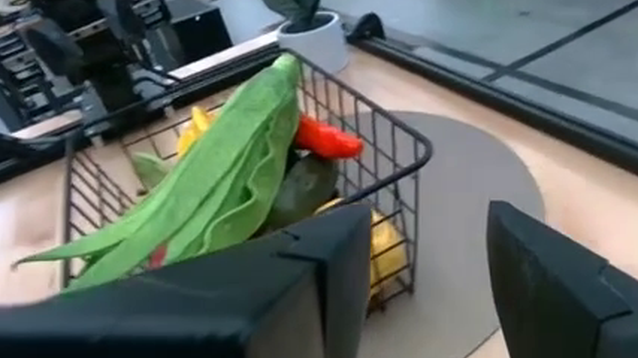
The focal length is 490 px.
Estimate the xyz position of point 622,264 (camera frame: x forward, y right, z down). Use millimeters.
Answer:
(332, 220, 63)

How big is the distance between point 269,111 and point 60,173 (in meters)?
0.467

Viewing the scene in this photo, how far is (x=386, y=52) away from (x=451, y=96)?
0.196 m

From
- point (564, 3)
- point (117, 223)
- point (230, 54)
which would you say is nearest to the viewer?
point (117, 223)

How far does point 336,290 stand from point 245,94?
35.7cm

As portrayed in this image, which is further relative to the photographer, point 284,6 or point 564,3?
point 564,3

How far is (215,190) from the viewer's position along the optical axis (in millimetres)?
318

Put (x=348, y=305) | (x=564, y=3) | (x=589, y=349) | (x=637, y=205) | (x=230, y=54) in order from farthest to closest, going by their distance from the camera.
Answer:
1. (x=564, y=3)
2. (x=230, y=54)
3. (x=637, y=205)
4. (x=348, y=305)
5. (x=589, y=349)

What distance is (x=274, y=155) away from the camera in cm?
37.0

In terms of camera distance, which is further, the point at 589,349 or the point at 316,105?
the point at 316,105

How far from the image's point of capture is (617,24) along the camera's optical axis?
3083mm

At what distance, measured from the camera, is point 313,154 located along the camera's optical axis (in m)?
0.429

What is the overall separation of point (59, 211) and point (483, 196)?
0.516 metres

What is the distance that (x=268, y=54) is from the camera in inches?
34.89

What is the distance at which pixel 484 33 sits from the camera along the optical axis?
11.517 ft

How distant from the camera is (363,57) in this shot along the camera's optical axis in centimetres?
80.1

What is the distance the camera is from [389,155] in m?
0.513

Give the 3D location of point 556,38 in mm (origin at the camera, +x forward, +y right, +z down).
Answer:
(3158, 1662, -987)

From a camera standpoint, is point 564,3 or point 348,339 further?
point 564,3

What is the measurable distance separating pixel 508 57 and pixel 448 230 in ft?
10.026

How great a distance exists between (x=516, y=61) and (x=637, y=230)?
2990 mm

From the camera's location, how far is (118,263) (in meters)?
0.248

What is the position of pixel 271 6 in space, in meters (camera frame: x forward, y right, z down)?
(0.745, -0.073, -0.269)
